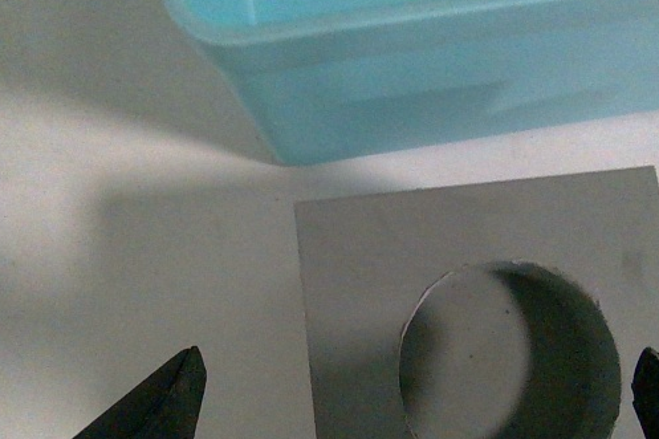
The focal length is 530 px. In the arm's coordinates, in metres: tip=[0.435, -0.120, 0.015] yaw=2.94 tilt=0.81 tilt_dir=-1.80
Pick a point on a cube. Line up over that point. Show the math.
Cube: at (375, 303)
Going straight down, the gripper lands at: (396, 360)
Error right in the picture ≈ -0.005 m
Error up in the picture ≈ 0.012 m
Picture right, in the arm's axes = (cos(yaw), sin(yaw)) = (cos(2.94), sin(2.94)) = (-0.980, 0.200)
Picture up, in the arm's axes = (-sin(yaw), cos(yaw)) = (-0.200, -0.980)
Move = error right × picture right + error up × picture up = -0.005 × (-0.980, 0.200) + 0.012 × (-0.200, -0.980) = (0.002, -0.013) m
New position = tip + move = (0.435, -0.120) + (0.002, -0.013) = (0.437, -0.133) m
Length of the move = √(0.002² + (-0.013)²) = 0.013 m
Lined up before moving (within 0.02 m)? 0.013 < 0.02, so yes
